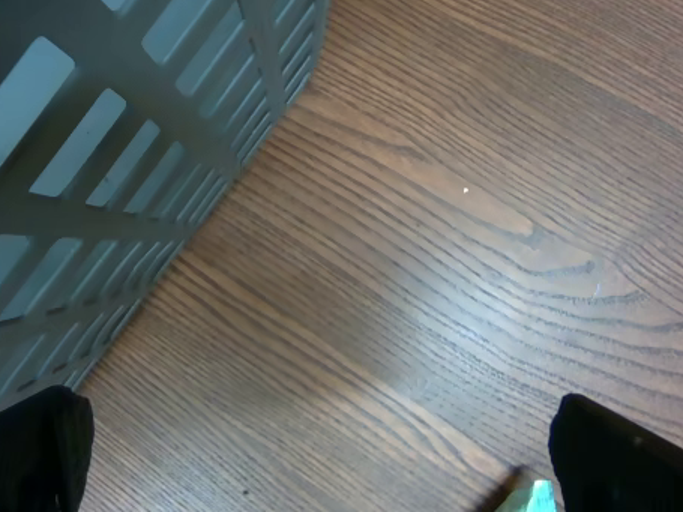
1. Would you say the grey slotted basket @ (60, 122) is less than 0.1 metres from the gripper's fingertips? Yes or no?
yes
